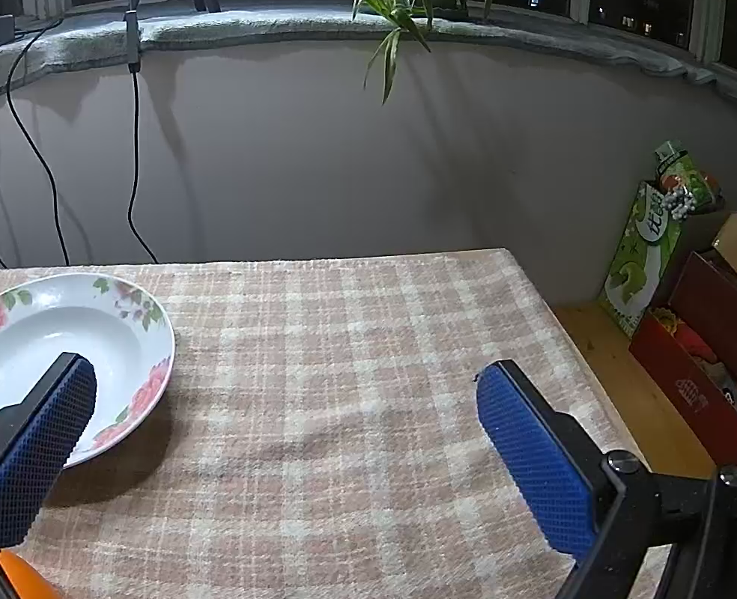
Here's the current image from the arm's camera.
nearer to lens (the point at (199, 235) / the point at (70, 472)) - the point at (70, 472)
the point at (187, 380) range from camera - 28.8 cm
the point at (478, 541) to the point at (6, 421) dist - 22.5 cm
